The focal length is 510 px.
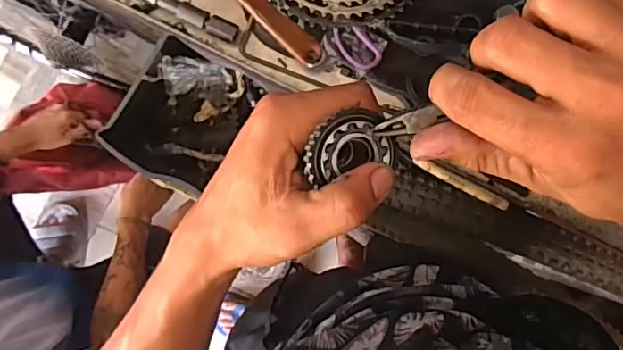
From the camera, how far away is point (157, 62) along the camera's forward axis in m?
0.850

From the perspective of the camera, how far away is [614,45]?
0.168 m

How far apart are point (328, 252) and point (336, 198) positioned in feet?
3.784

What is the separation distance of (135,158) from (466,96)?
727mm

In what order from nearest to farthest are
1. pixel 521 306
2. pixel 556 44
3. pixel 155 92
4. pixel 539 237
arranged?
1. pixel 556 44
2. pixel 521 306
3. pixel 539 237
4. pixel 155 92

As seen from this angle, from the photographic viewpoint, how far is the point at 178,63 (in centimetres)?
86.3

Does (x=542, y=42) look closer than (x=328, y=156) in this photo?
Yes

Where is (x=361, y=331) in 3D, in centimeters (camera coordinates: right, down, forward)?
(4.5, 13.0, 44.2)

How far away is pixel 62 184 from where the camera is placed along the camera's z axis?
1185mm

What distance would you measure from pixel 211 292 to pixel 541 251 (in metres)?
0.566

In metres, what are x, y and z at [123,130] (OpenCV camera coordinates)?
(-0.272, -0.070, 0.833)

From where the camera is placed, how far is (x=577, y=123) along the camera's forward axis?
0.562 ft

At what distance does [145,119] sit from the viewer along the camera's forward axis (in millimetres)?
855

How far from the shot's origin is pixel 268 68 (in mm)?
556

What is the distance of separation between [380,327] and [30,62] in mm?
1313

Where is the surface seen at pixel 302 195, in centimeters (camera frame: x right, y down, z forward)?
(-0.3, 0.9, 24.9)

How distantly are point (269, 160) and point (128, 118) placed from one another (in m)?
0.630

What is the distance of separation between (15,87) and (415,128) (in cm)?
144.3

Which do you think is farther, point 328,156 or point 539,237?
point 539,237

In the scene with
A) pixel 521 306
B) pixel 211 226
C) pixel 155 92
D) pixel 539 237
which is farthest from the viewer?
pixel 155 92

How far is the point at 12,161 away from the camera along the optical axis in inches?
44.24

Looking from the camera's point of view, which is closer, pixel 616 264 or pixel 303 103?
pixel 303 103

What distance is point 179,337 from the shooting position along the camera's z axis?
0.320 meters
